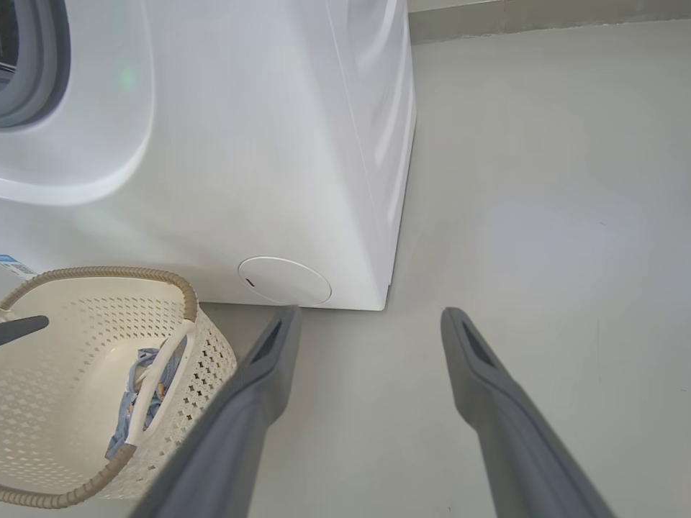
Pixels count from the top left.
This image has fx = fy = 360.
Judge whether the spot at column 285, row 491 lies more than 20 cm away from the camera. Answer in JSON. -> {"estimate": true}
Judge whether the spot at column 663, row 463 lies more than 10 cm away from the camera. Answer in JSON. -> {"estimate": true}
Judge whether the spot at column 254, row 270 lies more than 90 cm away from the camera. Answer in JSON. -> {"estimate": false}
